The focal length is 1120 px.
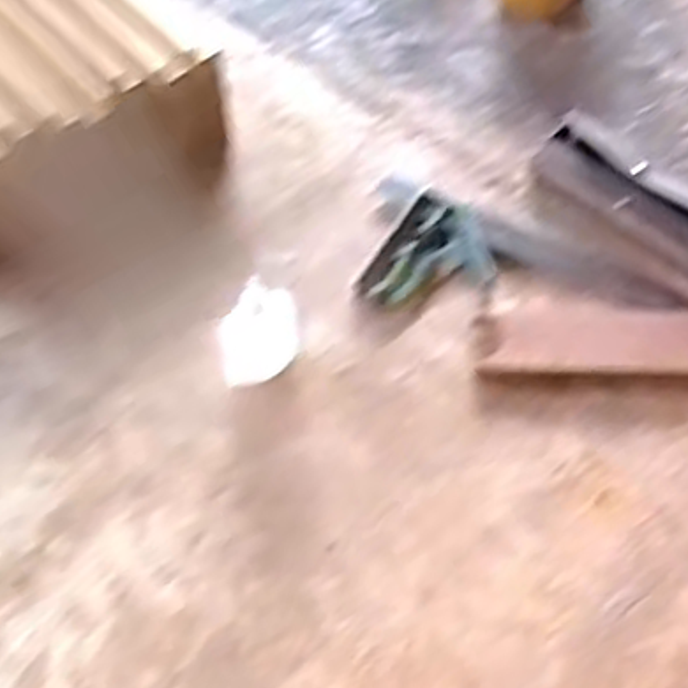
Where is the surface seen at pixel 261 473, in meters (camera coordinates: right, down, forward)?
(-0.054, 0.085, 0.728)

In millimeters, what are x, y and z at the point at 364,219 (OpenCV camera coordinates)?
(15, -92, 847)

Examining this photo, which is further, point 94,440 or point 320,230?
point 320,230

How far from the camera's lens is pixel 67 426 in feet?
2.485

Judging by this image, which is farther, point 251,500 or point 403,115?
point 403,115

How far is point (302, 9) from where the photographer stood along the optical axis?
1.002m

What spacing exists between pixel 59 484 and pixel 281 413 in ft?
0.505

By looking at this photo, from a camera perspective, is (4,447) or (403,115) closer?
(4,447)

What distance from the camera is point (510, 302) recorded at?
800 millimetres

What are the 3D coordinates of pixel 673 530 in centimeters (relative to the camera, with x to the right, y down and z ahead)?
(20.6, 11.7, 69.2)

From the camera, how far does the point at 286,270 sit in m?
0.811

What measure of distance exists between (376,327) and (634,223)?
202mm

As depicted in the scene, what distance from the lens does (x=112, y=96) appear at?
31.61 inches

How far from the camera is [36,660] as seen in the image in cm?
66.0

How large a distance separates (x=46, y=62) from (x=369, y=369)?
1.063 ft

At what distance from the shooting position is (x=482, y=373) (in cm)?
74.9

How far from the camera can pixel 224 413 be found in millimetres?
754

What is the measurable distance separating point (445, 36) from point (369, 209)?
22.3 cm

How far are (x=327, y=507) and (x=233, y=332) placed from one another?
0.127m

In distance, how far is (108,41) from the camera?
0.837 m

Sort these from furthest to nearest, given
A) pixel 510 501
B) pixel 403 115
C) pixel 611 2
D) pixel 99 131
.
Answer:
pixel 611 2
pixel 403 115
pixel 99 131
pixel 510 501

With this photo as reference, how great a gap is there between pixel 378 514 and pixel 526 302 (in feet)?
0.623

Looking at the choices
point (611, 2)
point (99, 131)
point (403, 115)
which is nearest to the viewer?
point (99, 131)
